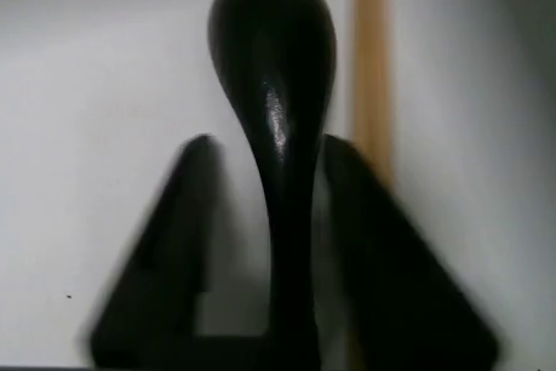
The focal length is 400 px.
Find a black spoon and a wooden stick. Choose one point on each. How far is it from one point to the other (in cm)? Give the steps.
Black spoon: pixel (274, 52), depth ≈ 11.3 cm
Wooden stick: pixel (371, 52), depth ≈ 13.3 cm
Gap across the image ≈ 3.5 cm
Depth gap = 13.3 - 11.3 = 2.0 cm
Straight-line distance = √(gap across the image² + depth gap²) = √(3.5² + 2.0²) = 4.0 cm
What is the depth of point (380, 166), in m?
0.128
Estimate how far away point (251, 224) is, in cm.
12.6
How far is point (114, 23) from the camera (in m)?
0.130
